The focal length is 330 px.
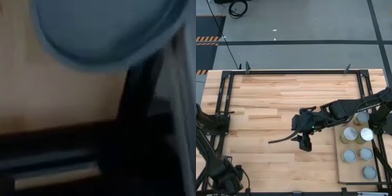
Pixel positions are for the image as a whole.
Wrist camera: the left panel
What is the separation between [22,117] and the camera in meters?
0.206

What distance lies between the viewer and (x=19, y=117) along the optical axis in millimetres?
205

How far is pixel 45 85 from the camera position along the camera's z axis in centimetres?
19.9

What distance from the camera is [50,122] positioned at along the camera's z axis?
21.7 cm

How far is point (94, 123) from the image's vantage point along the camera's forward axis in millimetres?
231

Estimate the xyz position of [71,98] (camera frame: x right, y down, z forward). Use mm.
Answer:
(-18, 0, 211)

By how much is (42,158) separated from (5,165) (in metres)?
0.024

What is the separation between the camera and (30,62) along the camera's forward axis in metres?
0.186

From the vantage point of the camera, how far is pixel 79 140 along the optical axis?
0.218m

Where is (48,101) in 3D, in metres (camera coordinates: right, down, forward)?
(-0.031, 0.003, 0.206)

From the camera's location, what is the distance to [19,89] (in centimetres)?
19.3

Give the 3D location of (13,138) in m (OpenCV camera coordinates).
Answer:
(-0.055, 0.026, 0.208)

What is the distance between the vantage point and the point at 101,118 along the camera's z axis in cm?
23.1
